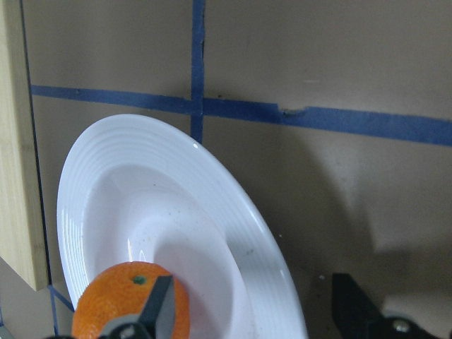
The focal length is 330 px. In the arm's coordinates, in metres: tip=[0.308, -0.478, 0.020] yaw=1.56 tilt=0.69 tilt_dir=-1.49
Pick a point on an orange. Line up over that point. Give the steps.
Orange: pixel (118, 292)
Spot straight below the gripper: (275, 273)
Error right in the picture ≈ -0.077 m
Error up in the picture ≈ -0.016 m
Picture right, in the arm's axes = (cos(yaw), sin(yaw)) = (cos(1.56), sin(1.56)) = (0.011, 1.000)
Picture up, in the arm's axes = (-sin(yaw), cos(yaw)) = (-1.000, 0.011)
Move = error right × picture right + error up × picture up = -0.077 × (0.011, 1.000) + (-0.016) × (-1.000, 0.011) = (0.015, -0.077) m
Goal = tip + move = (0.308, -0.478) + (0.015, -0.077) = (0.323, -0.555) m
Distance to move = √(0.015² + (-0.077)²) = 0.078 m
Lined up to begin with (within 0.02 m)? 0.078 ≥ 0.02, so no
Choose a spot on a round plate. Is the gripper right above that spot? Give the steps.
Round plate: pixel (145, 195)
Spot straight below the gripper: (275, 273)
Error right in the picture ≈ -0.089 m
Error up in the picture ≈ 0.034 m
Picture right, in the arm's axes = (cos(yaw), sin(yaw)) = (cos(1.56), sin(1.56)) = (0.011, 1.000)
Picture up, in the arm's axes = (-sin(yaw), cos(yaw)) = (-1.000, 0.011)
Move = error right × picture right + error up × picture up = -0.089 × (0.011, 1.000) + 0.034 × (-1.000, 0.011) = (-0.035, -0.089) m
Goal = tip + move = (0.308, -0.478) + (-0.035, -0.089) = (0.273, -0.567) m
Distance to move = √((-0.035)² + (-0.089)²) = 0.096 m
Lined up (within 0.02 m)? 0.096 ≥ 0.02, so no
